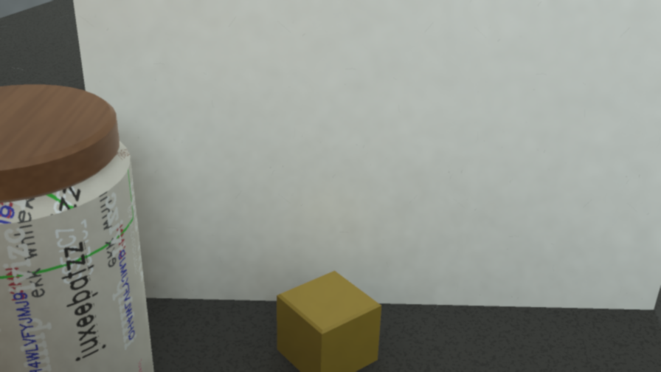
* **Distance (the block located at (327,325), point (96,73)):** 16 cm.
* **depth to point (383,235):** 39 cm.
* **distance from camera to point (203,159):** 37 cm.
* **direct distance point (47,116)–point (383,235):** 18 cm.
* **the block located at (327,325)-point (47,116) closer to camera:** Point (47,116).
* **point (234,150) distance from viewpoint:** 37 cm.
* **point (203,159) ↔ point (647,283) distance:** 25 cm.
